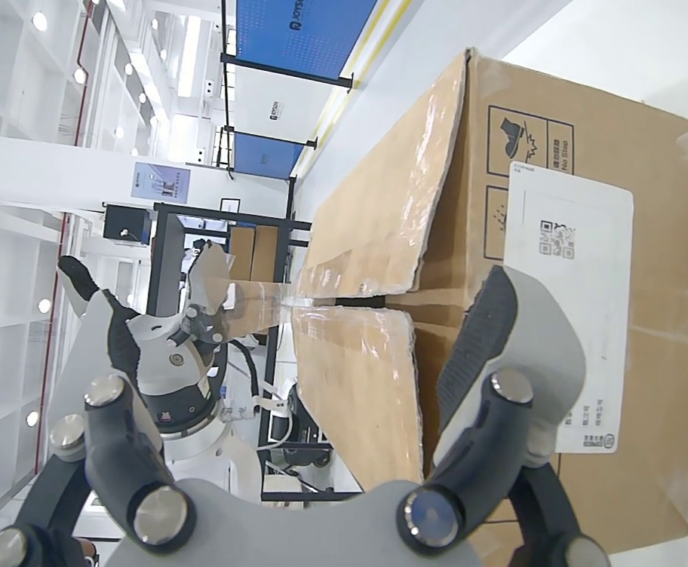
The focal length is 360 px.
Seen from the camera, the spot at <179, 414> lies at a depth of 0.306 m.
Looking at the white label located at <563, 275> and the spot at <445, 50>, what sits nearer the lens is the white label located at <563, 275>.
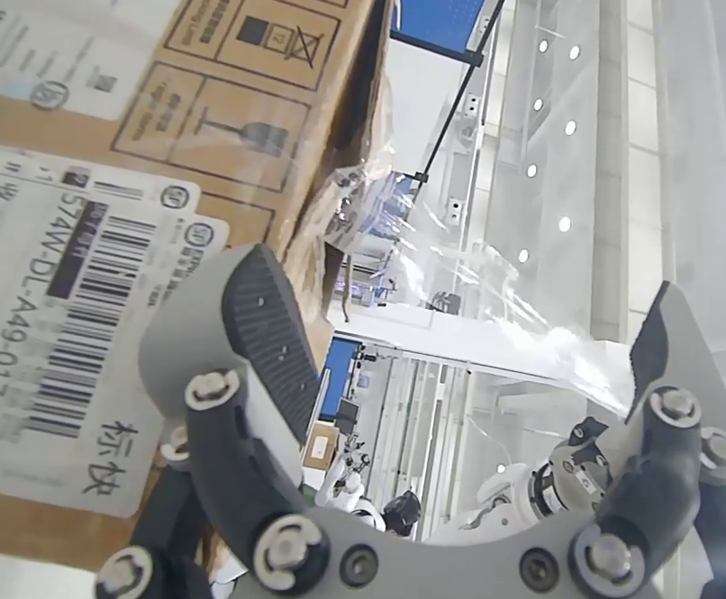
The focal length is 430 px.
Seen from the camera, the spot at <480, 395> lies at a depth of 6.201 m.
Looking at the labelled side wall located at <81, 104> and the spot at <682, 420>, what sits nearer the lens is the spot at <682, 420>.
